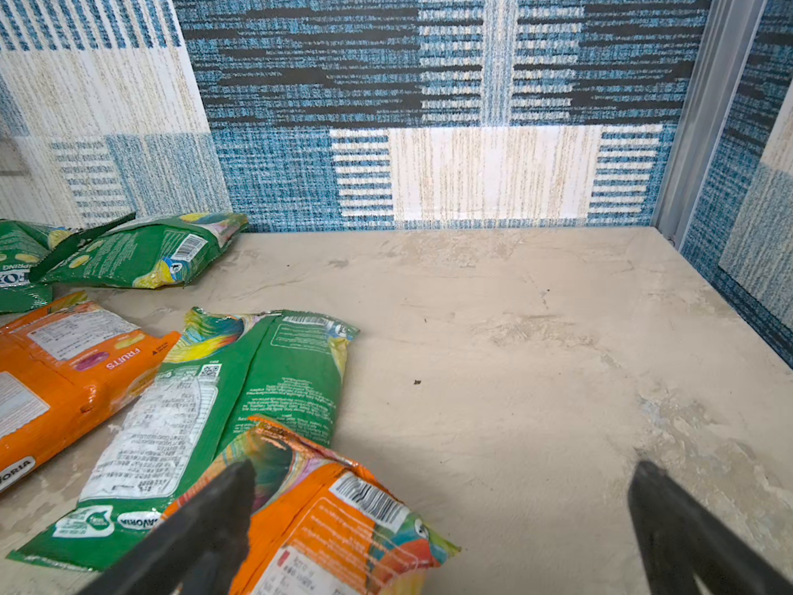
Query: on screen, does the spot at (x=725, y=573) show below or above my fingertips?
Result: In the image, the spot at (x=725, y=573) is below the fingertips.
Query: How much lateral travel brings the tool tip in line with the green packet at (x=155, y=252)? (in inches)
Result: About 11 in left, I think.
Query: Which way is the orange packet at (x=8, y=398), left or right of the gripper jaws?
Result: Left, as far as I can tell.
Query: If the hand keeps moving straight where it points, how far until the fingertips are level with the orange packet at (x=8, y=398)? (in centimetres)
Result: The orange packet at (x=8, y=398): 12 cm.
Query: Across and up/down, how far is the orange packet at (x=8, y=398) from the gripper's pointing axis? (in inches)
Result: The gripper should go 10 in left and 3 in down.
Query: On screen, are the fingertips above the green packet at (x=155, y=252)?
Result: No.
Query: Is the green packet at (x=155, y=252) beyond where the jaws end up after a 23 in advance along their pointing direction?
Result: no
